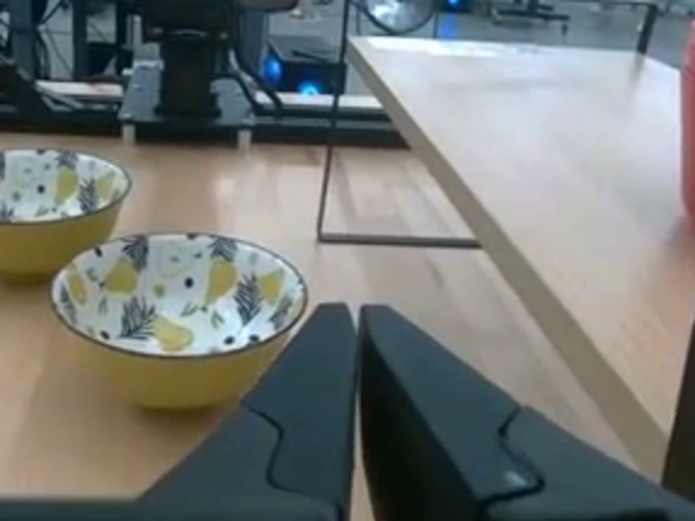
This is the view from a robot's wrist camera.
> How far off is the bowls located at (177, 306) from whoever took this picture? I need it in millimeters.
about 422 millimeters
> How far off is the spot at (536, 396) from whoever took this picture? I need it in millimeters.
about 431 millimeters
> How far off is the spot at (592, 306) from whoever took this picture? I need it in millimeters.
about 210 millimeters
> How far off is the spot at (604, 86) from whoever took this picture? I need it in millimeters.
about 430 millimeters
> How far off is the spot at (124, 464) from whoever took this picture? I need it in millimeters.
about 341 millimeters
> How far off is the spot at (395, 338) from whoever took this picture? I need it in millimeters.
about 94 millimeters
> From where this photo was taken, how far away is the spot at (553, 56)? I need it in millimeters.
about 475 millimeters
